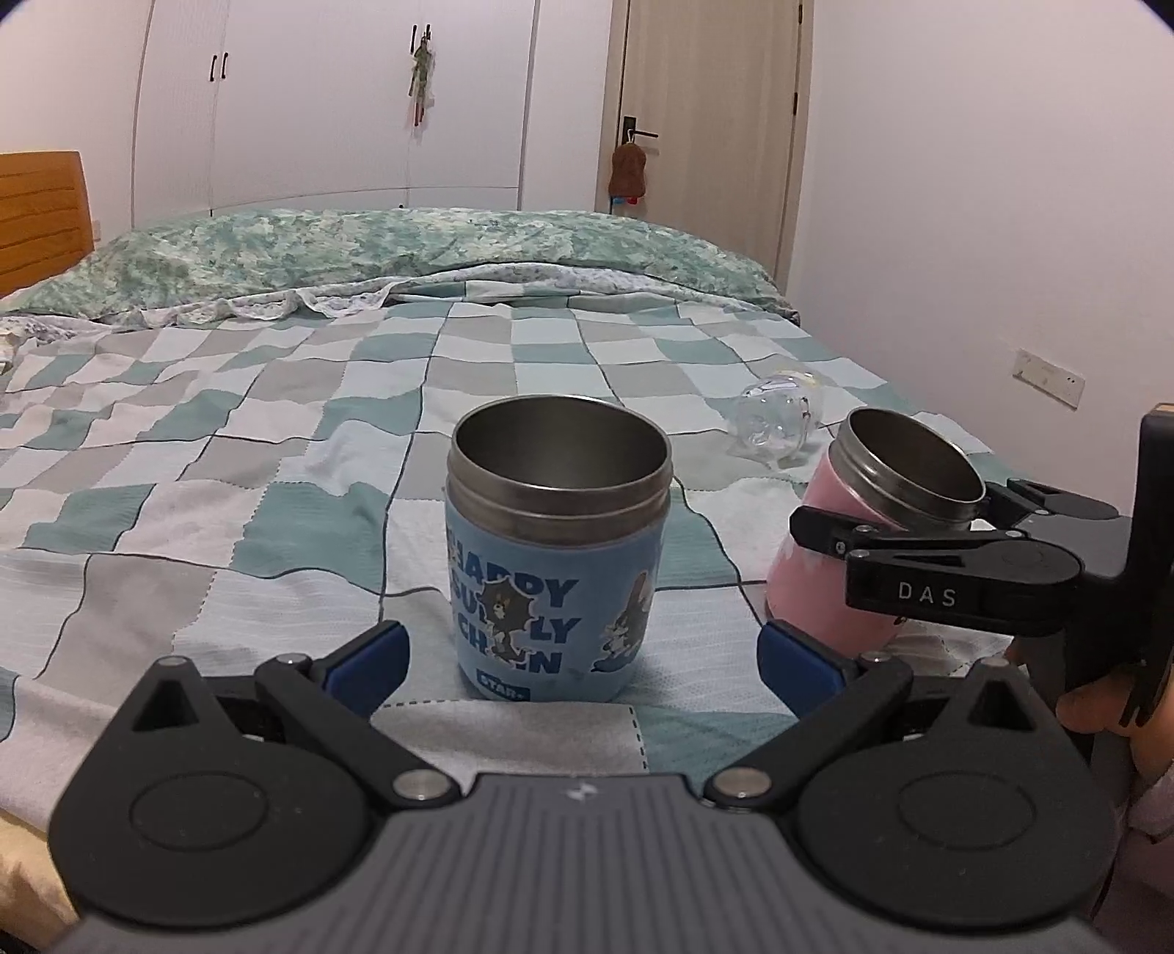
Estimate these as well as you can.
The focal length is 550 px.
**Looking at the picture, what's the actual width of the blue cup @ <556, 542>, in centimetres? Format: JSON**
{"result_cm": 7.3}

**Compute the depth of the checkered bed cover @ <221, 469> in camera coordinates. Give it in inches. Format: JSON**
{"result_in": 13.6}

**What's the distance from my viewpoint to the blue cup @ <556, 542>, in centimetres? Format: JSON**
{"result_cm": 16.2}

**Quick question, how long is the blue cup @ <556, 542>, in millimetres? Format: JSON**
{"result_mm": 118}

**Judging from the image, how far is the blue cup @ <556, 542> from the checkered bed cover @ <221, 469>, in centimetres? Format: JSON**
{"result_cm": 32.6}

